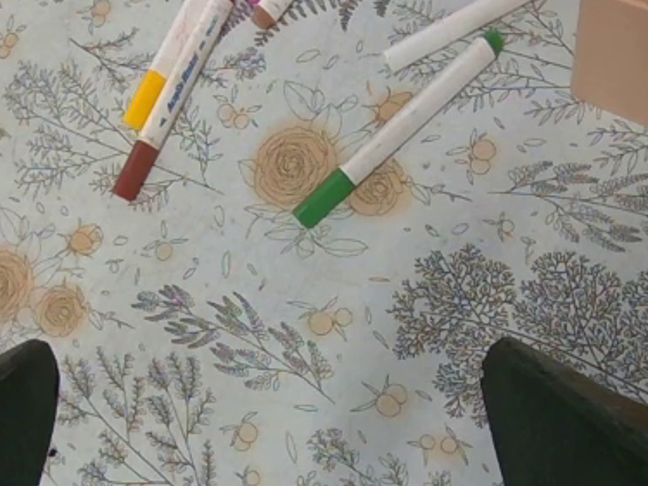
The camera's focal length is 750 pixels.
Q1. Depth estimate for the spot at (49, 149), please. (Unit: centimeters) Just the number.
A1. 40.3

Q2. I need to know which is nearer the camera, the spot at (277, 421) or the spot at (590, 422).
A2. spot at (590, 422)

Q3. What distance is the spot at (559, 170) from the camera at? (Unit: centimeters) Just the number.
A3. 33.2

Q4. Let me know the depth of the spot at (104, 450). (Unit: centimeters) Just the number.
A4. 35.4

